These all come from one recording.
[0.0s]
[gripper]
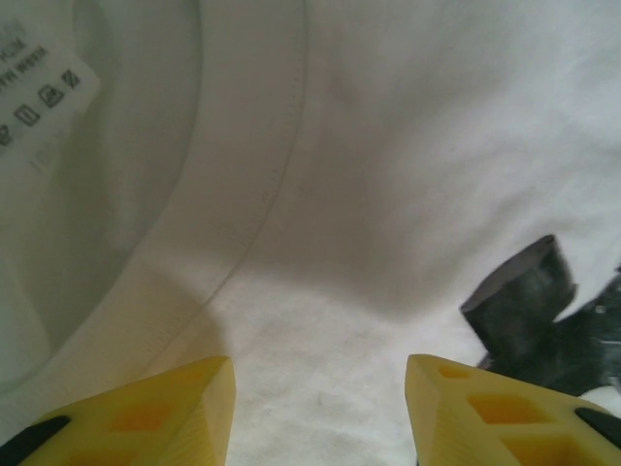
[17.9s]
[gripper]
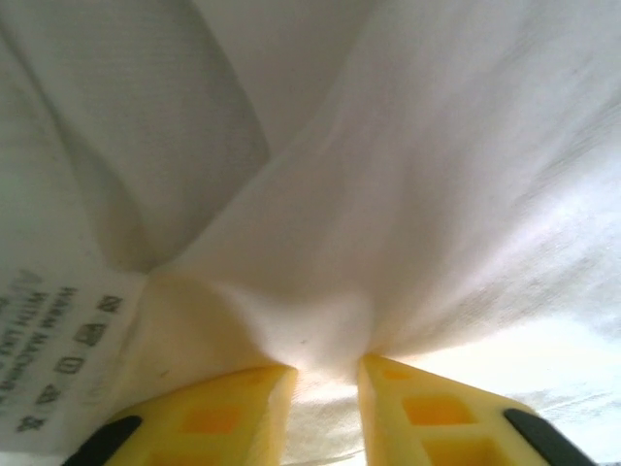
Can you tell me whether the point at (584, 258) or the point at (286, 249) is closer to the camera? The point at (286, 249), I think.
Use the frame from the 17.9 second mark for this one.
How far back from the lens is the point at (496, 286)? Somewhere near 8.6 cm.
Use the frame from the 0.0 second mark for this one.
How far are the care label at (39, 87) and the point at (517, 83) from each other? 11.7 cm
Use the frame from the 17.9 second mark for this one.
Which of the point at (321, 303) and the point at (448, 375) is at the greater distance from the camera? That's the point at (448, 375).
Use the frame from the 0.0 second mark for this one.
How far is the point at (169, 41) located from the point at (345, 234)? roughly 6.1 cm
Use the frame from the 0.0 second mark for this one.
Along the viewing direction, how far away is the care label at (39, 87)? Around 7.0 cm.
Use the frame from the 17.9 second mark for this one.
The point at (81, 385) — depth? The camera is 6.5 cm from the point at (81, 385).
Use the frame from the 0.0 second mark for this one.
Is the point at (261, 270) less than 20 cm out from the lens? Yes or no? Yes.
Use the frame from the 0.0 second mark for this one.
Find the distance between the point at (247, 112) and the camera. Maybe 8.3 cm.
